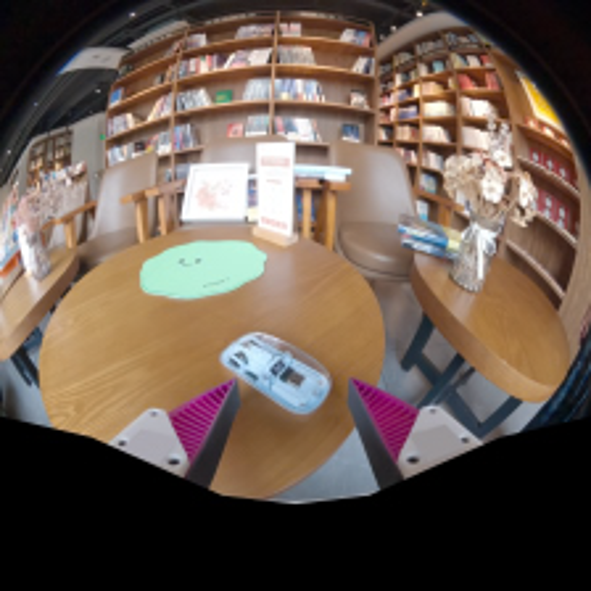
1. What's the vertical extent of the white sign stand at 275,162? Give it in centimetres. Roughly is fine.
The white sign stand at 275,162 stands 20 cm high.
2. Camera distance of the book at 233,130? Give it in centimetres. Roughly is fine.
Relative to the camera, the book at 233,130 sits at a depth of 168 cm.
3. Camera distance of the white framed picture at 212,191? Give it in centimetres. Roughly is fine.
The white framed picture at 212,191 lies at roughly 94 cm from the camera.
